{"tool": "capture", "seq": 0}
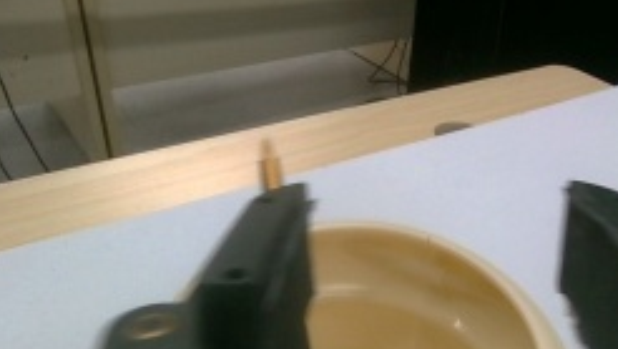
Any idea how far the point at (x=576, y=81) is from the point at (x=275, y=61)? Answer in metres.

Roughly 1.304 metres

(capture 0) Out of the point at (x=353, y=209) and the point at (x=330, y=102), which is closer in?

The point at (x=353, y=209)

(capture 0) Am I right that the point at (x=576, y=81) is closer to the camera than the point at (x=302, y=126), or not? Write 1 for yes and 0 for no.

0

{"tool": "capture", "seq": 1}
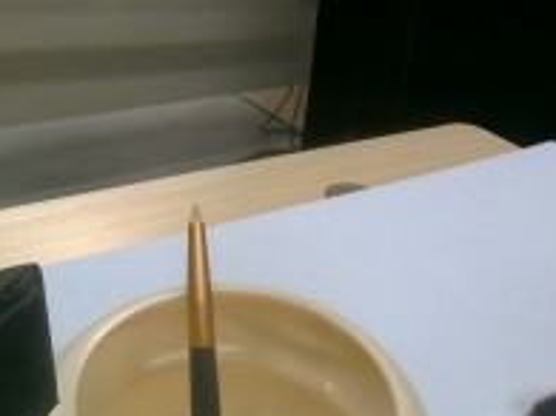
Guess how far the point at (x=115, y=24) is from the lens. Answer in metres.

Roughly 1.488 metres

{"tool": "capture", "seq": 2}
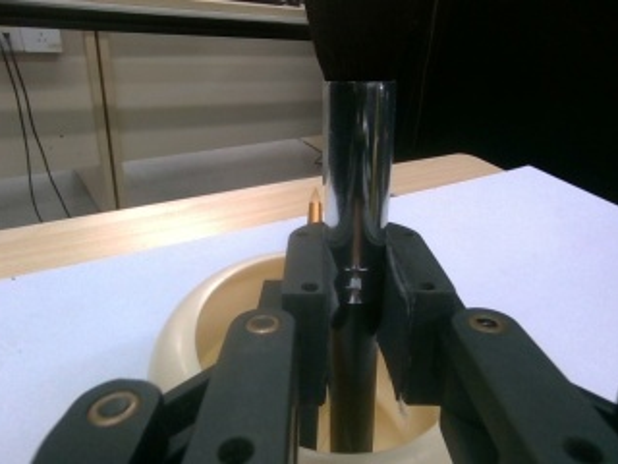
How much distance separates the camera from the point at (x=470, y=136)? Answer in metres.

Roughly 1.281 metres

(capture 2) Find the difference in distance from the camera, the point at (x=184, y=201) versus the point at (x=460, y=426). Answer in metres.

Roughly 0.343 metres

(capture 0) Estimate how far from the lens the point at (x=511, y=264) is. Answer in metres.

Roughly 0.287 metres

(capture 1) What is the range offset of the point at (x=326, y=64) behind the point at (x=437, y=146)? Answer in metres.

Roughly 0.810 metres

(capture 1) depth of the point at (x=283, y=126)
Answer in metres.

Roughly 2.119 metres

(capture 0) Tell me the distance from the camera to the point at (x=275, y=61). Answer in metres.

Roughly 1.789 metres

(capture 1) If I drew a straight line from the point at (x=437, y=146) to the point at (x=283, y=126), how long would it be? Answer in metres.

Roughly 1.523 metres

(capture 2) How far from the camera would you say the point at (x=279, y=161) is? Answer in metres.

Roughly 1.949 metres

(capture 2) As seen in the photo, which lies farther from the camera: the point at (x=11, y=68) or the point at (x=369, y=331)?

The point at (x=11, y=68)

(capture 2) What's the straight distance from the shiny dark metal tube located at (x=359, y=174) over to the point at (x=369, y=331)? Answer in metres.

Roughly 0.035 metres

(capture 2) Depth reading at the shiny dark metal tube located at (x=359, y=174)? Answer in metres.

Roughly 0.087 metres

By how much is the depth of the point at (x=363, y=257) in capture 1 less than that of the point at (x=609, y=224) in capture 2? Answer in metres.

0.059 metres

